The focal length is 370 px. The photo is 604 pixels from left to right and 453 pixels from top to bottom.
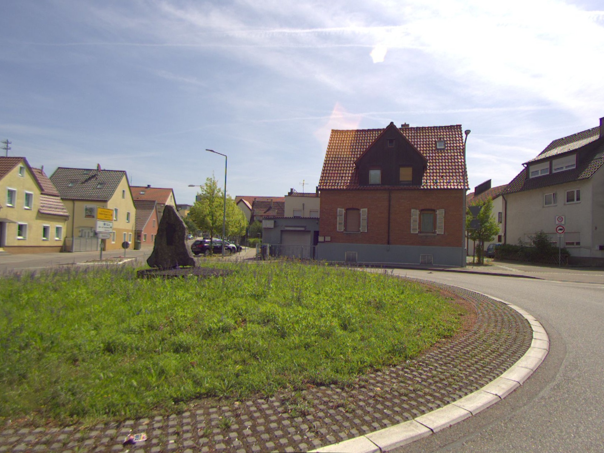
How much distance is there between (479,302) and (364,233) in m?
17.0

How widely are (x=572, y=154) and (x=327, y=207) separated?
20527mm

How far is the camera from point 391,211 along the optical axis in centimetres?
2416

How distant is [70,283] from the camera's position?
7.43m

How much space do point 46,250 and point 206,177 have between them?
14.9 meters

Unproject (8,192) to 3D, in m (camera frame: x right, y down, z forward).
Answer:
(-23.05, -2.55, 29.63)

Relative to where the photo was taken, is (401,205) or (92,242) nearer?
(401,205)

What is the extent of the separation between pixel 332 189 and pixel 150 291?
1954 cm

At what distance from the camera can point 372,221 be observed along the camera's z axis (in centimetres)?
2444

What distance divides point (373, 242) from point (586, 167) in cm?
1733

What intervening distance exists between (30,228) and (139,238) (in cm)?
2193

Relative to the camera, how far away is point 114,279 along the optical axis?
7.38 metres

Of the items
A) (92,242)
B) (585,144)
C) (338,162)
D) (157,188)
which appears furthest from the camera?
(157,188)

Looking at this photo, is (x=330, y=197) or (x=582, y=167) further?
(x=582, y=167)

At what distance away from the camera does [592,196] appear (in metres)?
26.7

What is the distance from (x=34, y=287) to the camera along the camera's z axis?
6344 mm

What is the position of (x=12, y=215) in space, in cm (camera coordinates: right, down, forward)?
(-2290, -81, 2981)

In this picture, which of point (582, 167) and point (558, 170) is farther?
point (558, 170)

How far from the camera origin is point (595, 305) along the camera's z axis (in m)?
8.30

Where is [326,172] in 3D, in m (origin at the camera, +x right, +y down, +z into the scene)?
(1.74, -3.65, 26.19)

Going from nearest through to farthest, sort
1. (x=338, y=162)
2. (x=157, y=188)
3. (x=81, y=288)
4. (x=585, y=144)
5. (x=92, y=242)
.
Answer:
(x=81, y=288) < (x=338, y=162) < (x=585, y=144) < (x=92, y=242) < (x=157, y=188)

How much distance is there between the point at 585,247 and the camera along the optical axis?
26.6 meters

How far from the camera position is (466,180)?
75.9ft
